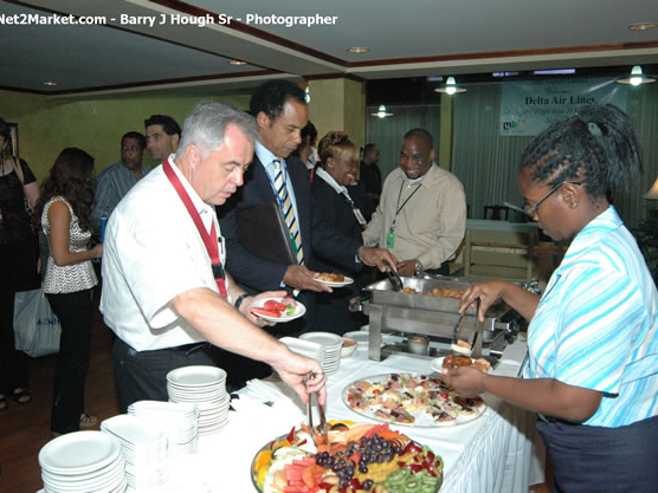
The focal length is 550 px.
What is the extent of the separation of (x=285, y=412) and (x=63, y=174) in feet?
6.52

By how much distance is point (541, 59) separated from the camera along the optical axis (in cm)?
448

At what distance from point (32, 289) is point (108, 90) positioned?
4.29m

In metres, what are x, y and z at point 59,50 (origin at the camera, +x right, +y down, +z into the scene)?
(-2.36, -1.72, 4.81)

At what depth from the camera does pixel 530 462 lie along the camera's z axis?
1.94 metres

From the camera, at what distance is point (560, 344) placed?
3.54 feet

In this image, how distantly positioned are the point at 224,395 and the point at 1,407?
2.65 m

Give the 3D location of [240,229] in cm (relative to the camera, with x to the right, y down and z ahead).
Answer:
(-35, -7, 218)

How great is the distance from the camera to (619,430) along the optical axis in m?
1.12

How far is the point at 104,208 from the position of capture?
3977 mm

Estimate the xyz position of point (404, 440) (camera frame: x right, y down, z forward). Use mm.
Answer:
(171, 442, 1240)

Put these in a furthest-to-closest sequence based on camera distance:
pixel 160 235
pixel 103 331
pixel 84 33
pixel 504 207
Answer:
pixel 504 207 → pixel 103 331 → pixel 84 33 → pixel 160 235

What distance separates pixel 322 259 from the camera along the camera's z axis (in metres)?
2.88

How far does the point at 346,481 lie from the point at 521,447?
909 mm

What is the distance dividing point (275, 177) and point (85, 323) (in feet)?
4.77

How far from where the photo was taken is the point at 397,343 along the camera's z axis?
2077 millimetres

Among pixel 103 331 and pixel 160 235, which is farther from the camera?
pixel 103 331

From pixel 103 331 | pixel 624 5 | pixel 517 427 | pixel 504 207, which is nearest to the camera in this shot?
pixel 517 427

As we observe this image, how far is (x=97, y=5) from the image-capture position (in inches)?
120

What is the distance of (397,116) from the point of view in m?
10.9

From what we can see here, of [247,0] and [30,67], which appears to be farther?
[30,67]

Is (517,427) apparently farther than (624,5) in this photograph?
No

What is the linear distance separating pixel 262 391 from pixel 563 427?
0.80m
